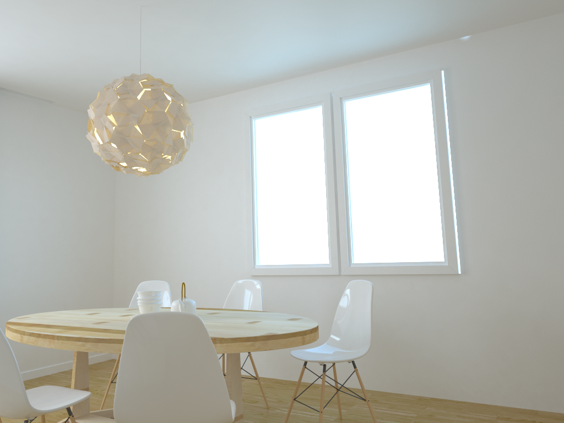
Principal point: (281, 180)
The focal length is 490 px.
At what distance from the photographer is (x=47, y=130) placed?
500cm

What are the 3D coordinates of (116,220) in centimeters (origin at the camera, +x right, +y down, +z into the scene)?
(-190, 46, 560)

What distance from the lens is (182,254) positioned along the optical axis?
16.5ft

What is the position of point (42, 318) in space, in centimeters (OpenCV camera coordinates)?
(-155, 89, 315)

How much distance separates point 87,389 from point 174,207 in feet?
7.39

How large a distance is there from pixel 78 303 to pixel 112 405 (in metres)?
1.70

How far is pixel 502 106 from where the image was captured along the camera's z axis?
3.58m

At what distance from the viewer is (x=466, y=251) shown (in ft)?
11.8

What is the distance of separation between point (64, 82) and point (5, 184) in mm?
1124

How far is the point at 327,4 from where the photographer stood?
3217 millimetres

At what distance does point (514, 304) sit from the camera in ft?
11.1

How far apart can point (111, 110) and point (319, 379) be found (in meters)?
2.77

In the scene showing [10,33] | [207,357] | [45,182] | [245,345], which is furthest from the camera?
[45,182]

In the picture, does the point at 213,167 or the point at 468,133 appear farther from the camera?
the point at 213,167

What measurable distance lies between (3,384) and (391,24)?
315 cm

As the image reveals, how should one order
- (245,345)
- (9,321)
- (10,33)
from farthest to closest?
1. (10,33)
2. (9,321)
3. (245,345)

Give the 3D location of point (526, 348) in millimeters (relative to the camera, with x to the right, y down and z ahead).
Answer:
(1667, 1147, 3326)

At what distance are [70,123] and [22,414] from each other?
3.82 meters

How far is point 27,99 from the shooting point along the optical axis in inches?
191

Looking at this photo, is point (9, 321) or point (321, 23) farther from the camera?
point (321, 23)

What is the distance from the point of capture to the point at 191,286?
4.92 metres

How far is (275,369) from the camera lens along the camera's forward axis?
4315 mm

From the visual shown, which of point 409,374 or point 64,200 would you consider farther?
point 64,200
